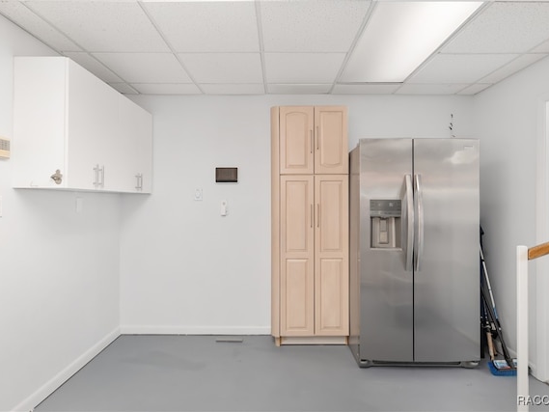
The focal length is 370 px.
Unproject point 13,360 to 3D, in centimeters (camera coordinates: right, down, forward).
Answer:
(-159, 94, 230)

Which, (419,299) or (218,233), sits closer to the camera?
(419,299)

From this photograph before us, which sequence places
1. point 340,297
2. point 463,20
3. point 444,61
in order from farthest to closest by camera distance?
1. point 340,297
2. point 444,61
3. point 463,20

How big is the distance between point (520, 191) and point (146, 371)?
336 centimetres

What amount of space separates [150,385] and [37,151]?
180 cm

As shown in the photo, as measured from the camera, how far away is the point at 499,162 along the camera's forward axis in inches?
131

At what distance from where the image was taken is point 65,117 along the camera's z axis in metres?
2.31

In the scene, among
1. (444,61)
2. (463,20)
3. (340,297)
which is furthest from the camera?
(340,297)

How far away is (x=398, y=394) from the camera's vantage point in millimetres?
2628

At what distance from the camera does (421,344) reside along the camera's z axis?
299 cm

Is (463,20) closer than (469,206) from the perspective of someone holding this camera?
Yes

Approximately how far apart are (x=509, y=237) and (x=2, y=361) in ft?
12.4

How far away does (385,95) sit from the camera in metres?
3.79

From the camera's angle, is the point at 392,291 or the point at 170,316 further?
the point at 170,316

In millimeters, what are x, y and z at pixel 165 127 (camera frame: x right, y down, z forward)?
(-1108, -795, 3811)

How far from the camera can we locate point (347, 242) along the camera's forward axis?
135 inches

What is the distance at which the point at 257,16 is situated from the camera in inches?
87.5

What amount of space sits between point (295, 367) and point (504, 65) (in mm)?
2941

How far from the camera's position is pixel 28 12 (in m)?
2.19

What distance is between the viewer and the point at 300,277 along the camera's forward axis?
11.2 feet

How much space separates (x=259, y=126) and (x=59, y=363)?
263 centimetres

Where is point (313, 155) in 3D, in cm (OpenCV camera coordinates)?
(36, -46, 343)

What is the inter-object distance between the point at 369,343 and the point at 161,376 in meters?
1.66
